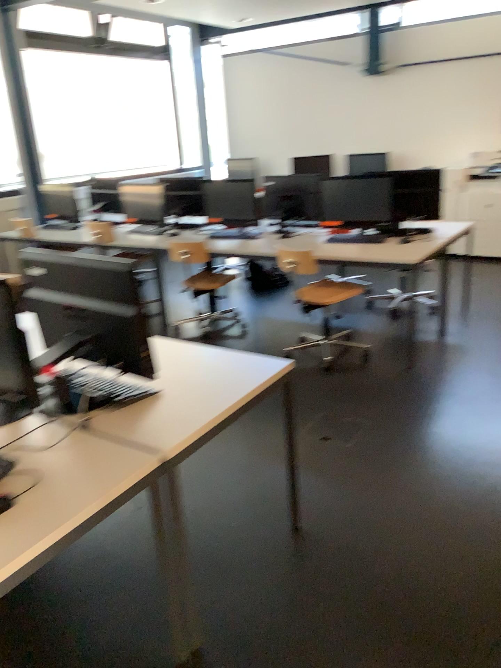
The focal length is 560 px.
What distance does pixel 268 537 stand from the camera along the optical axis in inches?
88.9

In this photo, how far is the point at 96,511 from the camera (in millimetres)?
1359

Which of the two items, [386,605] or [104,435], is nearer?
[104,435]

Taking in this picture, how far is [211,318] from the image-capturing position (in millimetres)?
4742

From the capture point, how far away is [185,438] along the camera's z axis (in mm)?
1606

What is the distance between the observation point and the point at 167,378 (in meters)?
2.04

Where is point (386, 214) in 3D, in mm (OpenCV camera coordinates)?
(1019, -839, 4133)

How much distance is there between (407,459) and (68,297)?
1835 millimetres

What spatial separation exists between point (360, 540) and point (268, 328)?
2.58 meters

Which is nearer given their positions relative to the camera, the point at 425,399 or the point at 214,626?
the point at 214,626

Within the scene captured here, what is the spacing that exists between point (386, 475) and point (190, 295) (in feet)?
8.23

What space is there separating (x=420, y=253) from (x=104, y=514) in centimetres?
291

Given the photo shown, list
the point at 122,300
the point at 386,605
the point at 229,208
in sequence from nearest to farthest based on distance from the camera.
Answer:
1. the point at 122,300
2. the point at 386,605
3. the point at 229,208

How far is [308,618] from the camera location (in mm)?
1860

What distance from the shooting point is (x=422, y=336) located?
14.1ft

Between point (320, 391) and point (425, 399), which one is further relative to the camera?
point (320, 391)

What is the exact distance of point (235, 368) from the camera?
2.08 m

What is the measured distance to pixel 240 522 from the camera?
2.36 m

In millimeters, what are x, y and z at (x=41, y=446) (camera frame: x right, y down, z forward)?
(-604, 348, 1616)

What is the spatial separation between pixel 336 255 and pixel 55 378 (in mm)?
2283

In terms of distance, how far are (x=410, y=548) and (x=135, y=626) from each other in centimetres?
106

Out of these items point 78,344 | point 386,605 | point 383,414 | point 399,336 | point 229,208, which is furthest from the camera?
point 229,208

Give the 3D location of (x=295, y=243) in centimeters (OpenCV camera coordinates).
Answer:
(33, -61, 405)
